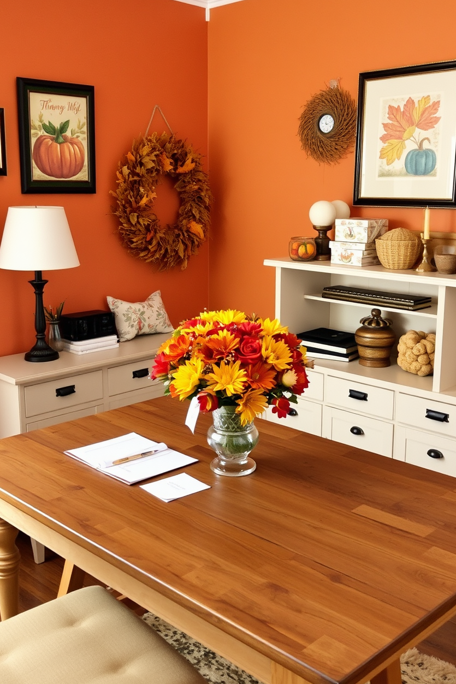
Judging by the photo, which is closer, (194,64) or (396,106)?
(396,106)

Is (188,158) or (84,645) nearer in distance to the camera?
(84,645)

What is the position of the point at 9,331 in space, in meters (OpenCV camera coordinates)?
(-1.08, -0.05, 3.49)

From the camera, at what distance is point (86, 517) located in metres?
1.71

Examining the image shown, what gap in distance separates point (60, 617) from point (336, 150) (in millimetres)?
2654

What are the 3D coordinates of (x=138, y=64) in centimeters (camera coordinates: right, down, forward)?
(-49, -151, 383)

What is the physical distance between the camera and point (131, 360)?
139 inches

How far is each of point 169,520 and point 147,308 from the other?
229 cm

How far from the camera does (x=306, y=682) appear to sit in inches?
49.4

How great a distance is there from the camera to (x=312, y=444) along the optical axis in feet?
7.32

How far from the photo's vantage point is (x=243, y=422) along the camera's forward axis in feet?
5.91

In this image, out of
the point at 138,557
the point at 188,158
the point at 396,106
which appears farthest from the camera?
the point at 188,158

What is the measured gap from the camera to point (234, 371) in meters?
1.78

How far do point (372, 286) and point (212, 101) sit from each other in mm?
1535

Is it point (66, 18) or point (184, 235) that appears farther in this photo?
point (184, 235)

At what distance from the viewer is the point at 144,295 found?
410 centimetres

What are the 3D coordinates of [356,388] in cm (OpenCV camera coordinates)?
(59, 22, 331)

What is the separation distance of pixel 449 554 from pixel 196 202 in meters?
2.94

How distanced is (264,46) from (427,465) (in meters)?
2.39

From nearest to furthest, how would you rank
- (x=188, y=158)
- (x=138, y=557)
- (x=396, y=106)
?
(x=138, y=557), (x=396, y=106), (x=188, y=158)

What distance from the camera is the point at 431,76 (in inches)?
127

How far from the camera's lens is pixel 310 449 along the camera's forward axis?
7.16 feet

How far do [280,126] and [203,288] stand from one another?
3.62 ft
